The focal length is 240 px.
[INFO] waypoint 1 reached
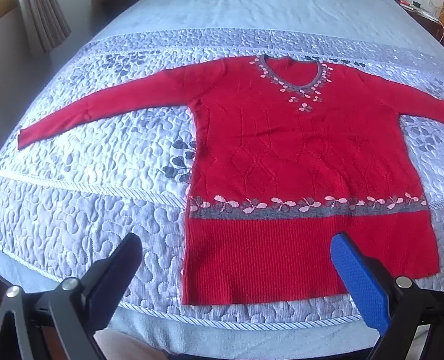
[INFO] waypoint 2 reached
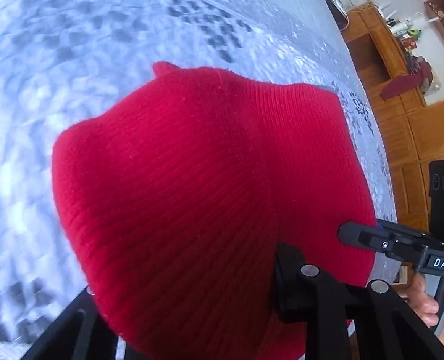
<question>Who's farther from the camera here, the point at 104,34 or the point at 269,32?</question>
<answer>point at 269,32</answer>
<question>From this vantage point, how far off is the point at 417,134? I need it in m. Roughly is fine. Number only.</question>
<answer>1.17</answer>
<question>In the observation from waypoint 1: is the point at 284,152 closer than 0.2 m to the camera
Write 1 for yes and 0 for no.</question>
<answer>0</answer>
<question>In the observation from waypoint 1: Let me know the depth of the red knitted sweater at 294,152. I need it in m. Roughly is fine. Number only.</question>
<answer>0.35</answer>
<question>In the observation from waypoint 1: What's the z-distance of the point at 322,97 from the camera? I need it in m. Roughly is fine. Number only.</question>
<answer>0.43</answer>
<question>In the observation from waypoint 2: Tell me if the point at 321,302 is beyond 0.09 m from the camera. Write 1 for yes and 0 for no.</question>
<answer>0</answer>
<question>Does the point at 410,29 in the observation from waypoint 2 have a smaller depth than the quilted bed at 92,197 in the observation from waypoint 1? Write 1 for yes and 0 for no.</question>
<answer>0</answer>
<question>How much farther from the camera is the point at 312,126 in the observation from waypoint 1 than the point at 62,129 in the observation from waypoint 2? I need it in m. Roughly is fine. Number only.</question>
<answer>0.23</answer>
